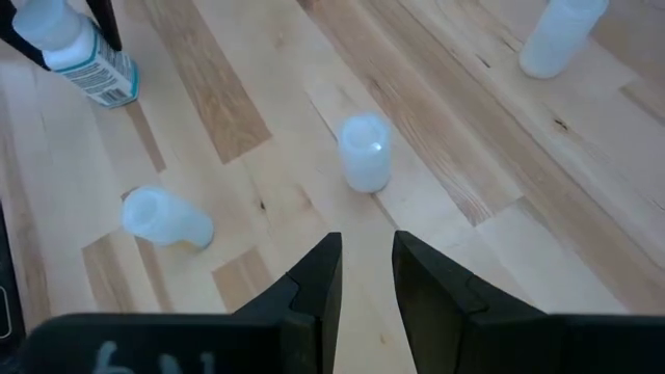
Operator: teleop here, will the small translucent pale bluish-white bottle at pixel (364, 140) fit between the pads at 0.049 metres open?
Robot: yep
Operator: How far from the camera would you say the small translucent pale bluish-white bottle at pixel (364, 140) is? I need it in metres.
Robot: 0.202
